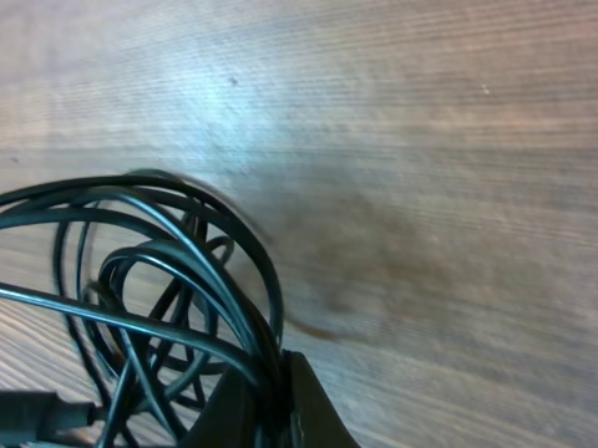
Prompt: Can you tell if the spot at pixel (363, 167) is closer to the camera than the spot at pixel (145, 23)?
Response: Yes.

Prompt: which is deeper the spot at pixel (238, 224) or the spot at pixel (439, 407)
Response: The spot at pixel (238, 224).

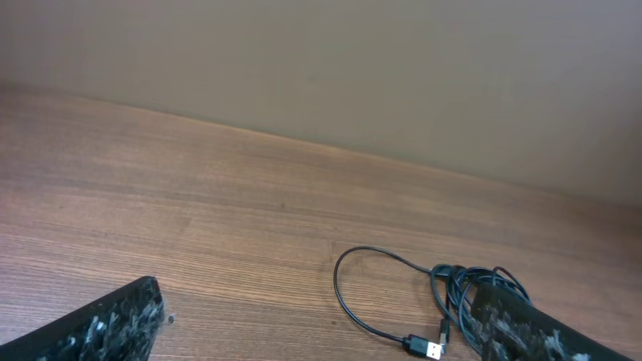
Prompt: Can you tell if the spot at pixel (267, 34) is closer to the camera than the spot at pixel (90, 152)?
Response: No.

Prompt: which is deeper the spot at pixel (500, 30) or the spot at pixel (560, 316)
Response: The spot at pixel (500, 30).

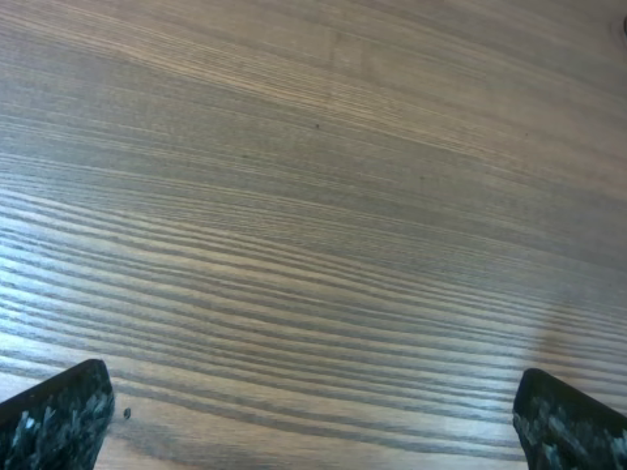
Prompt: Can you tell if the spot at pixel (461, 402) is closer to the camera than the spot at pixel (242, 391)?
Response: No.

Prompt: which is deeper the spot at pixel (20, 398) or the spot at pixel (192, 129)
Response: The spot at pixel (192, 129).

